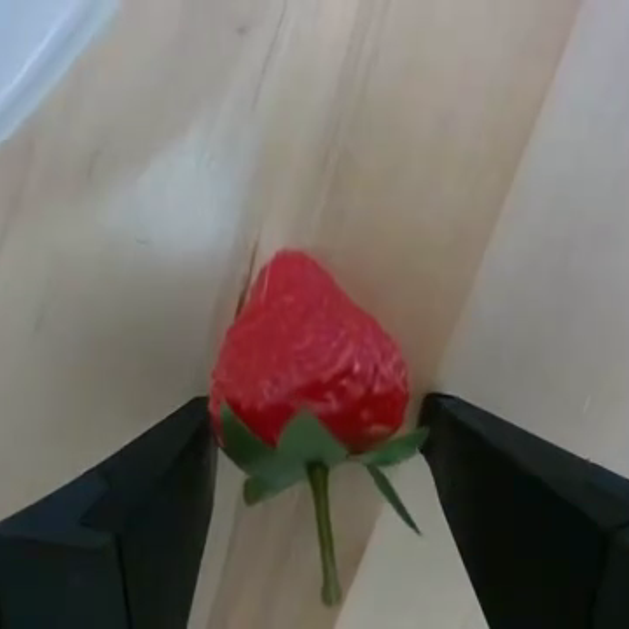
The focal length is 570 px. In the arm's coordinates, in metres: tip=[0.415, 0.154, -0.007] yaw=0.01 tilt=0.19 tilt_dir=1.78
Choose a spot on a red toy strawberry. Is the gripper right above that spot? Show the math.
Red toy strawberry: at (310, 378)
Spot straight below the gripper: (319, 419)
Offset right in the image ~ -0.002 m
Offset up in the image ~ 0.014 m
Image right, in the arm's axes = (cos(yaw), sin(yaw)) = (cos(0.01), sin(0.01)) = (1.000, 0.010)
Image up, in the arm's axes = (-sin(yaw), cos(yaw)) = (-0.010, 1.000)
Move = offset right * image right + offset up * image up = -0.002 * (1.000, 0.010) + 0.014 * (-0.010, 1.000) = (-0.002, 0.014) m
New position = tip + move = (0.415, 0.154) + (-0.002, 0.014) = (0.413, 0.168) m
Distance to move = sqrt((-0.002)**2 + 0.014**2) = 0.014 m
Lined up (within 0.02 m)? 0.014 < 0.02, so yes
